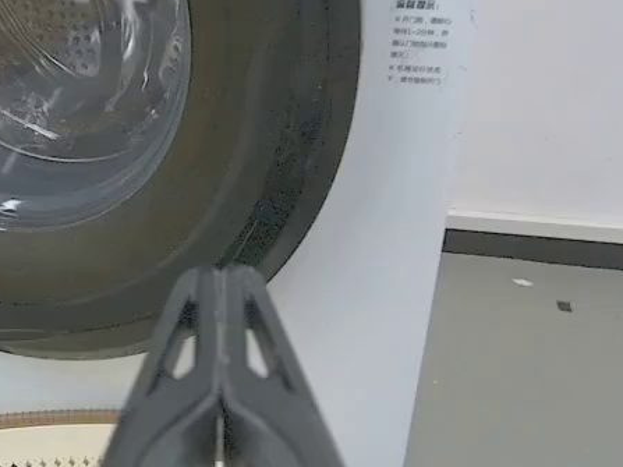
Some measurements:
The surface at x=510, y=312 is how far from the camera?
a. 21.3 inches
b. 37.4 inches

b. 37.4 inches

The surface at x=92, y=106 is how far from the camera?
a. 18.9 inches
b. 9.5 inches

a. 18.9 inches

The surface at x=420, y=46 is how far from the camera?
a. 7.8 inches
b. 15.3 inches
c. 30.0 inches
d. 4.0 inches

b. 15.3 inches

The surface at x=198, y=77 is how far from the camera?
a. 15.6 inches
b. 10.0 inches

a. 15.6 inches

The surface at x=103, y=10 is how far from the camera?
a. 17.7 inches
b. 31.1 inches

a. 17.7 inches

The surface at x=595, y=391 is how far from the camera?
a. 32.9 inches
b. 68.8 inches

a. 32.9 inches

